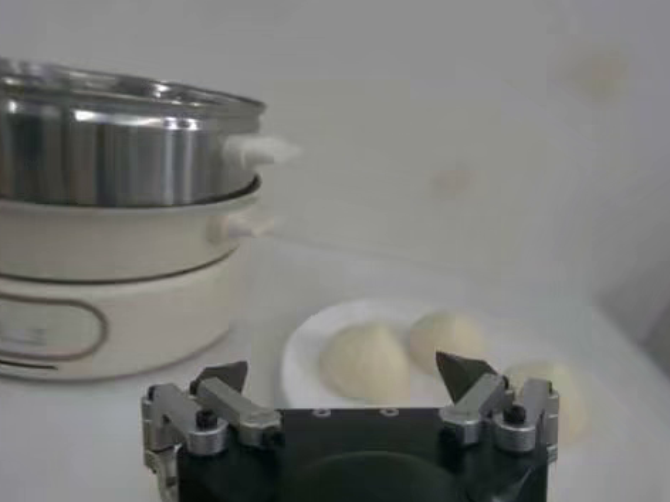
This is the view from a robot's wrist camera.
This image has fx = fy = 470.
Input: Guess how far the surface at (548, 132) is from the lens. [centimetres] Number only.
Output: 64.5
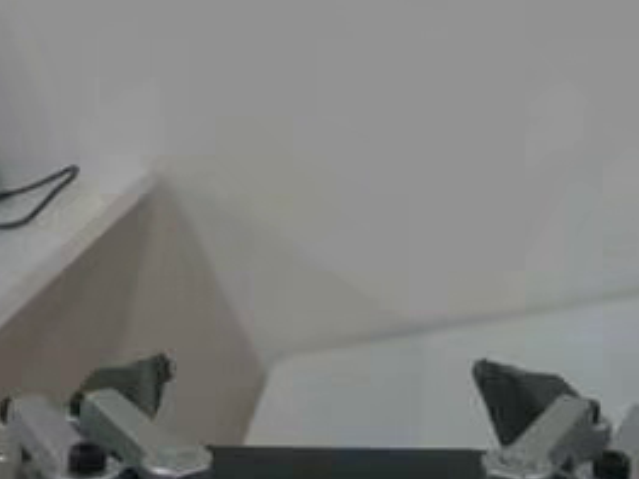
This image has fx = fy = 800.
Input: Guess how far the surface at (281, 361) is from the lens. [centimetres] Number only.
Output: 76.8
